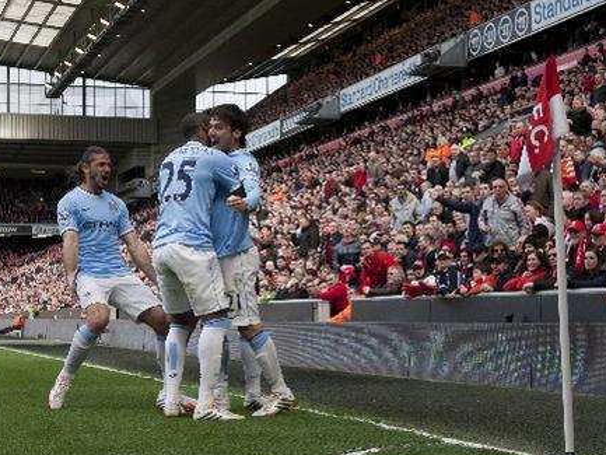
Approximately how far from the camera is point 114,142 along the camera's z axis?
204 ft

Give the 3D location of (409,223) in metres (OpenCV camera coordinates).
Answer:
(1.78, -0.07, 18.89)

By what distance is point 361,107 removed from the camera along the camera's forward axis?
1556 inches

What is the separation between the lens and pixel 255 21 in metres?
44.4

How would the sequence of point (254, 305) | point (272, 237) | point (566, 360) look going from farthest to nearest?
point (272, 237), point (254, 305), point (566, 360)

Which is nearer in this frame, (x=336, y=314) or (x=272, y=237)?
(x=336, y=314)

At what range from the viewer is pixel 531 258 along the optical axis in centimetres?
1219

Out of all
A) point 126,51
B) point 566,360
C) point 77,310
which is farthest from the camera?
point 126,51

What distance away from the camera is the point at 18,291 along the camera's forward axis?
57323mm

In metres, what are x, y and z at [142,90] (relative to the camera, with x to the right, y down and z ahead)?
(-8.79, -7.50, 62.01)

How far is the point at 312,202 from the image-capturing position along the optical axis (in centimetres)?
3005

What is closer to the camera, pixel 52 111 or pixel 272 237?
pixel 272 237

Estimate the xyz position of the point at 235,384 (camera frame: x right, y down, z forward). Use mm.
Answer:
(-711, 1662, 12044)

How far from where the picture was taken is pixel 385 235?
65.9 ft

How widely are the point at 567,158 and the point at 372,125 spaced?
21.3 meters

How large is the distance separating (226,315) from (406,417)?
1.51 m

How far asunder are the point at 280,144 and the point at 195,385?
37.4 meters

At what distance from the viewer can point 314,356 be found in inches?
617

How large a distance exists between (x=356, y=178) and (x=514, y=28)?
5.59m

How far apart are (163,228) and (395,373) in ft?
19.4

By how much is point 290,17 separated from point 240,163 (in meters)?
37.3

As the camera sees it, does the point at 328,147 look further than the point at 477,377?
Yes

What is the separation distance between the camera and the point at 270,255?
26578 millimetres
